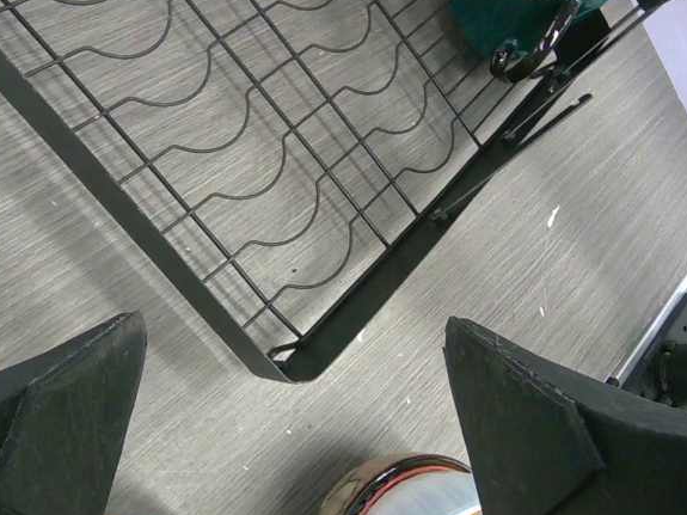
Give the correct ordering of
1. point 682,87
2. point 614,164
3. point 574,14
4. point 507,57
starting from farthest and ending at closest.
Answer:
point 682,87
point 614,164
point 507,57
point 574,14

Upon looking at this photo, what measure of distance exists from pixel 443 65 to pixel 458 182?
9.7cm

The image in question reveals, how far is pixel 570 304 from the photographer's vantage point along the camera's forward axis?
476mm

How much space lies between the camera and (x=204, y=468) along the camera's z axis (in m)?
0.295

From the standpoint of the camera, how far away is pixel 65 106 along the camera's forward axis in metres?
0.263

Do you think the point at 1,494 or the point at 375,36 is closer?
the point at 1,494

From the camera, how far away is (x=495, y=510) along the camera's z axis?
0.113 meters

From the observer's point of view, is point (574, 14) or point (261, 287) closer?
point (261, 287)

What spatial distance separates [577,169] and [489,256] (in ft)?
0.499

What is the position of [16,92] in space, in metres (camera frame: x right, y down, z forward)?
(-0.158, -0.080, 0.235)

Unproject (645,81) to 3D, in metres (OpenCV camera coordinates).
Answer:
(0.330, -0.193, 0.591)

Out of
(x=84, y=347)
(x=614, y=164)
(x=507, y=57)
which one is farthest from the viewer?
(x=614, y=164)

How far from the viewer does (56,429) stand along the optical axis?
91mm

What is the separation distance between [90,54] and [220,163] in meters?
0.092

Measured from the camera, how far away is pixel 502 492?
0.356 feet

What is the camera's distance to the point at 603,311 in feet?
1.635

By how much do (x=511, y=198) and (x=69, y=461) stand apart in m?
0.420

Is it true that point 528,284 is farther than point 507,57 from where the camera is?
Yes

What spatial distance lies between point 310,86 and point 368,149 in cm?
5.8

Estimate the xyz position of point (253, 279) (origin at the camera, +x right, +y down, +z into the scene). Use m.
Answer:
(-0.055, 0.013, 0.308)

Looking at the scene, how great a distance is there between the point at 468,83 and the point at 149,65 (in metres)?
0.249

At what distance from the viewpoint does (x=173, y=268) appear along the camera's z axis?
0.255 metres

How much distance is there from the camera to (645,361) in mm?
509
